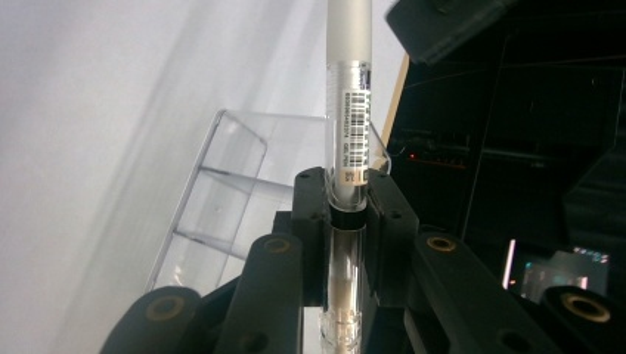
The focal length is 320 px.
1. I'd like to know which is nearer the camera: the pen at pixel (349,95) or point (98,199).
pen at pixel (349,95)
2. Taking depth into account, what's the distance between point (597,121) and the pen at pixel (349,95)? [millimeters]
1913
3. For this image, determine the depth of point (71,254). [millimeters]
145
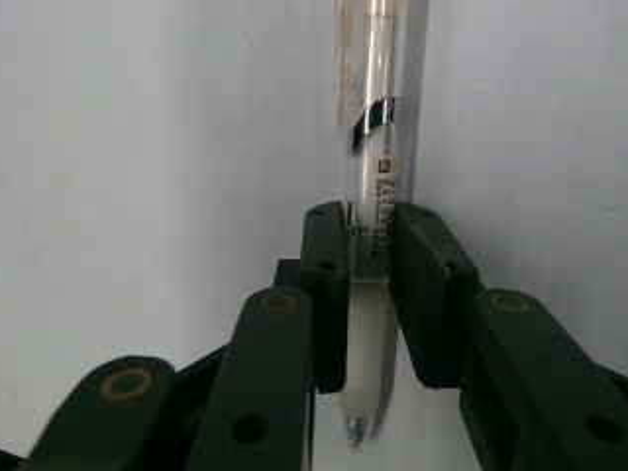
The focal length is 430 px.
4. I'd like to know which is nearer the camera: point (444,228) or point (330,181).
point (444,228)
5. Taking depth into account, what's the distance between point (409,42) and point (444,228)? [millimeters]
44
6. For this image, determine the depth of point (187,248). [millimeters]
132
